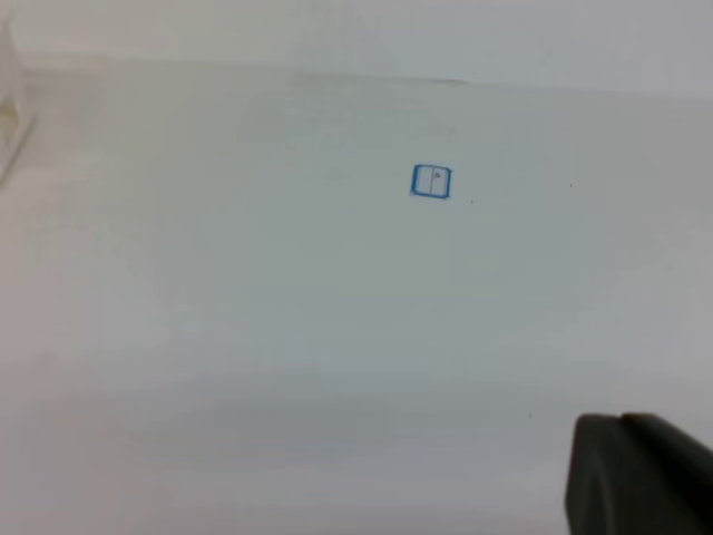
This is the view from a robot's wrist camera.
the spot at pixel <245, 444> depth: 27.3 centimetres
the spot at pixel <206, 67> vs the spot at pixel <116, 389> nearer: the spot at pixel <116, 389>
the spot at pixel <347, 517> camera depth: 25.5 centimetres
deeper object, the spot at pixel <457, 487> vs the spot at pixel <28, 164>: the spot at pixel <28, 164>
